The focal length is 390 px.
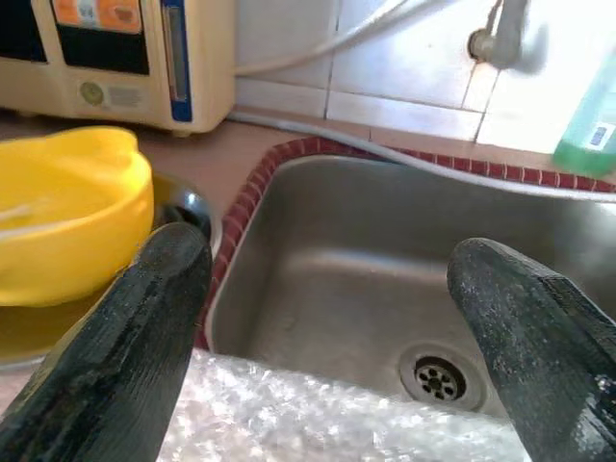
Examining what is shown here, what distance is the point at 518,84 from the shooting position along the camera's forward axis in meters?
0.455

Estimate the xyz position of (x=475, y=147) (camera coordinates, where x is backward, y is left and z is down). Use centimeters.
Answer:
(-47.8, -20.6, -10.1)

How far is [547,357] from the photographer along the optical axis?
65 mm

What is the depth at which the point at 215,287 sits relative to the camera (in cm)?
23.4

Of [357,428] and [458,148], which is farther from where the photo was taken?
[458,148]

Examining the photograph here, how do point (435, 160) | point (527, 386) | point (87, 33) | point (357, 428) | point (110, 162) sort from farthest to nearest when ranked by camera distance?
point (435, 160) → point (87, 33) → point (110, 162) → point (357, 428) → point (527, 386)

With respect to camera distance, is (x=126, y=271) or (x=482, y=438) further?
(x=482, y=438)

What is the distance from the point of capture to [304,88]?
1.574 ft

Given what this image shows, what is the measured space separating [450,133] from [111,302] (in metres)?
0.495

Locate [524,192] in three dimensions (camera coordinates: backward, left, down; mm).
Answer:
(-408, -228, -39)

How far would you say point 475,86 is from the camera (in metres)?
0.460

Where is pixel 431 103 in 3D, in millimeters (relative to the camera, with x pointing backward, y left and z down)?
(-476, -151, -155)

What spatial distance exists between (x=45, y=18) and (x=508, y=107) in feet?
1.578

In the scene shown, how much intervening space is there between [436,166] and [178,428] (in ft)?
1.218

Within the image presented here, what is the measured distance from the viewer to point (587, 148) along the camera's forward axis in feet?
1.393

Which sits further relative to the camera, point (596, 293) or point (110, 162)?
point (596, 293)

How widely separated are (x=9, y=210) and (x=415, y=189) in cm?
36.1

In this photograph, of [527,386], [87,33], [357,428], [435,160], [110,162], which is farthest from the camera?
[435,160]

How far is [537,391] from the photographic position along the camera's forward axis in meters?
0.068

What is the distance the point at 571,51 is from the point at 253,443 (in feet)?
1.694

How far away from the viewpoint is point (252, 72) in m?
0.472

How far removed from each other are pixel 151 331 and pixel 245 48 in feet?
1.521

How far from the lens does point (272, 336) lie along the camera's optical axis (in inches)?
15.50
